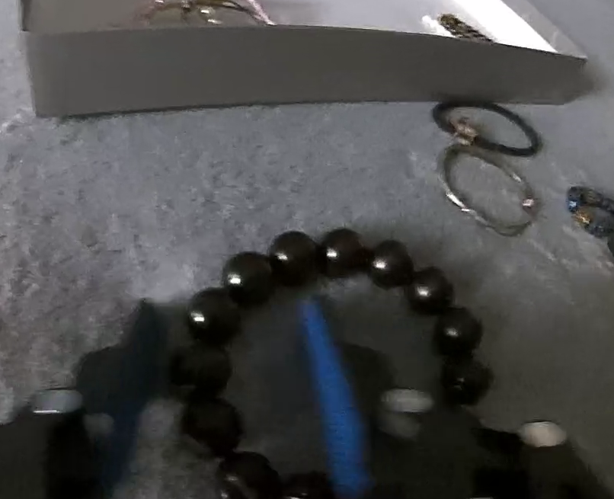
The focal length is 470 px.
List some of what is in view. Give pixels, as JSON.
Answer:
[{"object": "dark round-bead bracelet", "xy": [452, 332]}]

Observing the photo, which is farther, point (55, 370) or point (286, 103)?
point (286, 103)

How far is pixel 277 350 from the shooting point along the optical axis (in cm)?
11.9

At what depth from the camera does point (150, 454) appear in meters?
0.095

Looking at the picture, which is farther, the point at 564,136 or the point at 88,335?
the point at 564,136

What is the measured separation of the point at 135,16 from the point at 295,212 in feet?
0.433

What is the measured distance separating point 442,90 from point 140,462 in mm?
191

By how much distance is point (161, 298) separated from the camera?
11.9 centimetres

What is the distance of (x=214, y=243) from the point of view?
0.437 feet

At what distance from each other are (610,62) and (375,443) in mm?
440

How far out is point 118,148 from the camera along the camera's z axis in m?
0.145

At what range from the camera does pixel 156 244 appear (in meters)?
0.128

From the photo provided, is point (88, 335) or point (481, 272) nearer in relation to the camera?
point (88, 335)

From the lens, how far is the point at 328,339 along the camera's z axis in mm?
100

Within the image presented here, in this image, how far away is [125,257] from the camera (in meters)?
0.123

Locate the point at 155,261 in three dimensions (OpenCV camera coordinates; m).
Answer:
(-0.042, 0.004, 0.125)

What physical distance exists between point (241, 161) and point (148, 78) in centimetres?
4.3

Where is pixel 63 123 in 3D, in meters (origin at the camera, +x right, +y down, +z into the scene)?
(-0.085, -0.043, 0.145)
